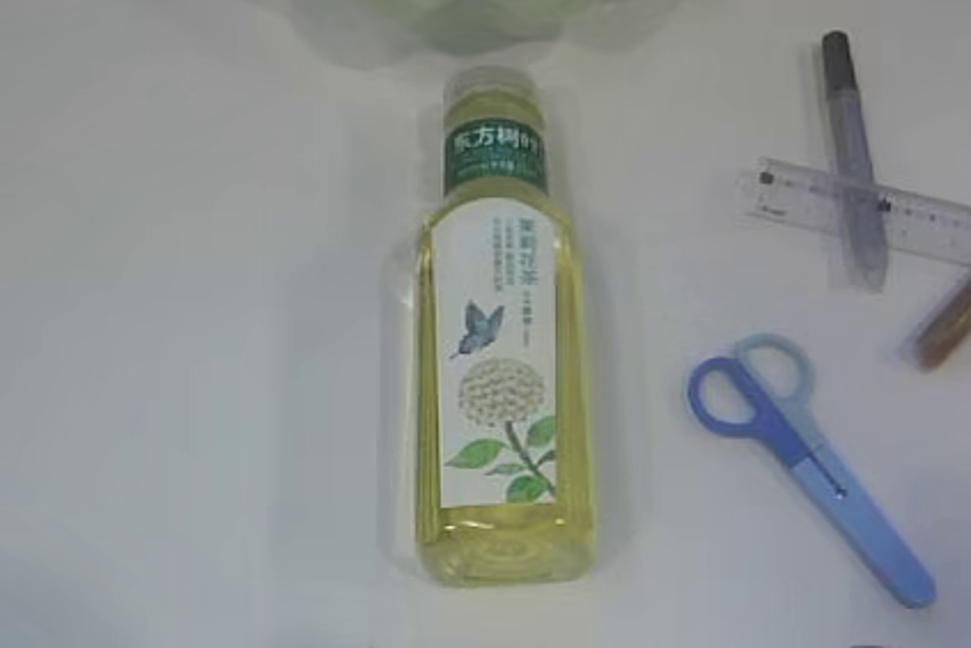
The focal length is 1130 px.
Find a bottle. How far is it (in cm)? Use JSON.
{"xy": [503, 474], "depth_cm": 36.4}
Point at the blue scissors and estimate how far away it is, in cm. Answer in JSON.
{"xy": [779, 423], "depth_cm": 43.7}
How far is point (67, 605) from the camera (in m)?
0.40
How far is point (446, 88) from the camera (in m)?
0.51
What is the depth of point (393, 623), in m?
0.41
